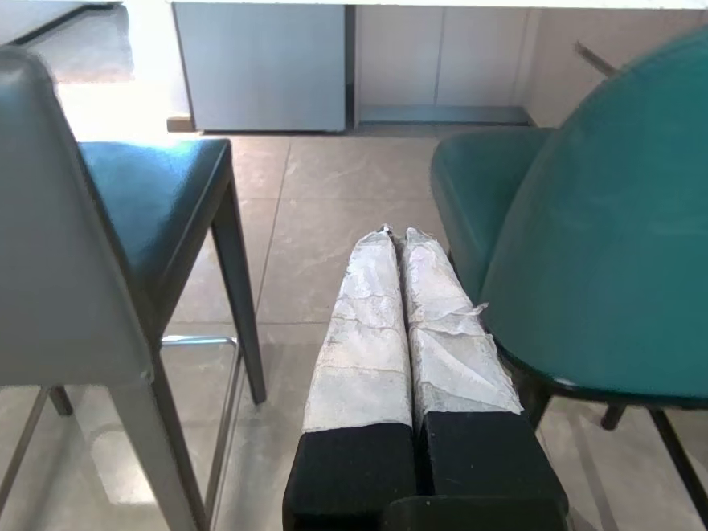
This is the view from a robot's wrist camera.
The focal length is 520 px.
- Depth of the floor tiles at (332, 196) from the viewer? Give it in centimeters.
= 173.9
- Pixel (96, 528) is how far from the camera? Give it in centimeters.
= 84.8
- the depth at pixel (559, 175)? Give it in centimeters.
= 31.1
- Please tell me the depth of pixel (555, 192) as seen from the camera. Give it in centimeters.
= 31.9
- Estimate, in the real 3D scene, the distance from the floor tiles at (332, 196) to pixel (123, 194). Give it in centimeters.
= 117.8
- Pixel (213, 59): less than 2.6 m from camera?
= Yep.
